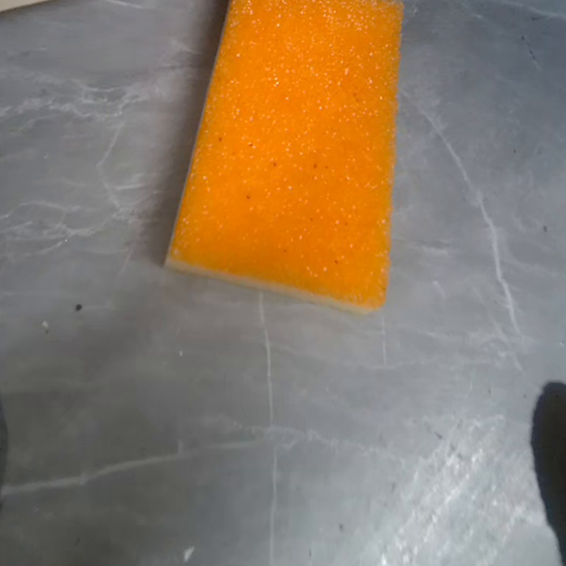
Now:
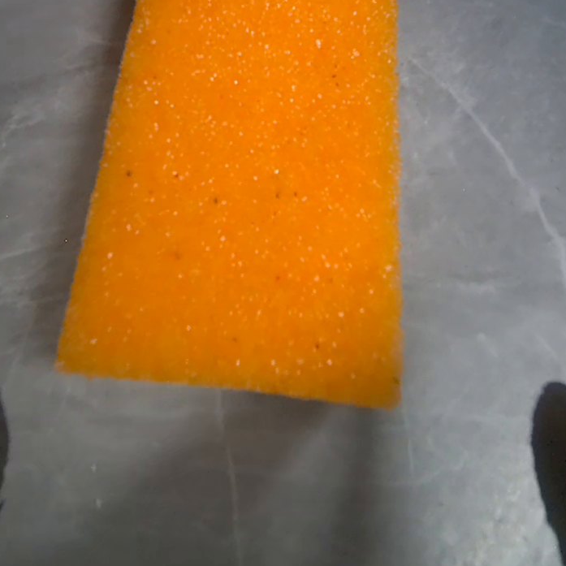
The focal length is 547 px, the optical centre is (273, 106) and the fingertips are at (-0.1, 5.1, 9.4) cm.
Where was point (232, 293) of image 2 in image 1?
[283, 223]
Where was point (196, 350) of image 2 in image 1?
[260, 255]
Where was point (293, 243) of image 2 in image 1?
[323, 197]
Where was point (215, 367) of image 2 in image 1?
[271, 267]
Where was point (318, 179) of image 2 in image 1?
[341, 159]
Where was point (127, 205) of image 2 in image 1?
[219, 159]
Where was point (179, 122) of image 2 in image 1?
[253, 110]
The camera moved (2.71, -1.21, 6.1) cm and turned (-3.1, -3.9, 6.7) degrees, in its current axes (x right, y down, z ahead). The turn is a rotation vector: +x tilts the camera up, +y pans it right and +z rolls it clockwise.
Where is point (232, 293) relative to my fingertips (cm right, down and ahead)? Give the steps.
In image 1: (283, 223)
Lens distortion: small
Corrected for the turn = (283, 223) rotated by (3.1, 3.9, -6.7) degrees = (332, 189)
Disparity in y = 189 - 293 = -104 px
Pixels from centre = 189 - 106 = 83 px
Depth = (focal length * move down - pixels from centre * move ahead) / disparity = (547 * (-1.21) - 83 * 6.1) / (-104) = (-661.87 - 506.3) / (-104) = -1168.17 / (-104) = 11.2 cm
Right of the camera ~ -0.8 cm
Down from the camera ~ 3.6 cm
From the fingertips = (right, down, depth) - fingertips = (-0.8, 3.6, 11.2) - (-0.1, 5.1, 9.4) = (-0.7, -1.5, 1.8) cm
Between the fingers? no
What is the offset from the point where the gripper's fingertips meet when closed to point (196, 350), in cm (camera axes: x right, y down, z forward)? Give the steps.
In image 1: (260, 255)
Lens distortion: small
Corrected for the turn = (260, 255) rotated by (3.1, 3.9, -6.7) degrees = (313, 222)
Disparity in y = 222 - 350 = -128 px
Pixels from centre = 222 - 106 = 116 px
Depth = (focal length * move down - pixels from centre * move ahead) / disparity = (547 * (-1.21) - 116 * 6.1) / (-128) = (-661.87 - 707.6) / (-128) = -1369.47 / (-128) = 10.7 cm
Right of the camera ~ -1.5 cm
Down from the camera ~ 4.5 cm
From the fingertips = (right, down, depth) - fingertips = (-1.5, 4.5, 10.7) - (-0.1, 5.1, 9.4) = (-1.4, -0.6, 1.3) cm
Between the fingers? maybe
